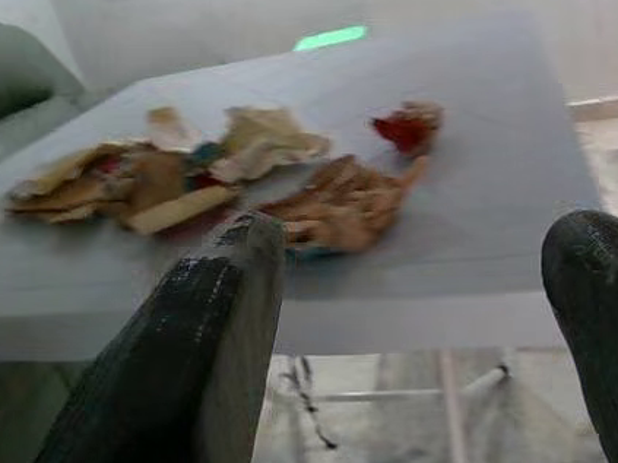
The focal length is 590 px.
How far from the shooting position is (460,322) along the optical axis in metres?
0.32

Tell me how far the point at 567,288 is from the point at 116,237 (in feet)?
1.52

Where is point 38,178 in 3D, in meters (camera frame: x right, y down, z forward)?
(-0.258, -0.051, 0.592)

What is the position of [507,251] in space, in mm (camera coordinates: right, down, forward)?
(115, 12, 335)

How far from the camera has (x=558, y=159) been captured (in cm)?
42.2

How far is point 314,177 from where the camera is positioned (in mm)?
459

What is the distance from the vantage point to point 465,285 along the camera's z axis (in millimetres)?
319

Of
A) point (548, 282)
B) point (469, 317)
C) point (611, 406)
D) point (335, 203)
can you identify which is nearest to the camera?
point (611, 406)

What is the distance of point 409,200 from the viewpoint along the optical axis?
16.72 inches

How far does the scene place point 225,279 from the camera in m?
0.07

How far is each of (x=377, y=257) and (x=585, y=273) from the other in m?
0.28

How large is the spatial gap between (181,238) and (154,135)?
0.17 m

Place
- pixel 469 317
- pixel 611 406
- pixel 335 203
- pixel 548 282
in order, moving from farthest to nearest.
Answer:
pixel 335 203 > pixel 469 317 > pixel 548 282 > pixel 611 406

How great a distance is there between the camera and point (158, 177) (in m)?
0.51

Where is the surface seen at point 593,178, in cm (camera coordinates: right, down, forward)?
(19.4, -3.5, 38.6)

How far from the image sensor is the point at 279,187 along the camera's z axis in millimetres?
506

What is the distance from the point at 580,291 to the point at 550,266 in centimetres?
1.5

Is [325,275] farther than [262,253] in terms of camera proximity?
Yes

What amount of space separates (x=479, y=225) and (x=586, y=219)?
0.28 metres

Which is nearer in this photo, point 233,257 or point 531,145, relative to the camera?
point 233,257

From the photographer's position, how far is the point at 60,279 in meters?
0.46

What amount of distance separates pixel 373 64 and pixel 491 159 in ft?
1.39

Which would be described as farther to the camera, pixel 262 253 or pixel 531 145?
pixel 531 145
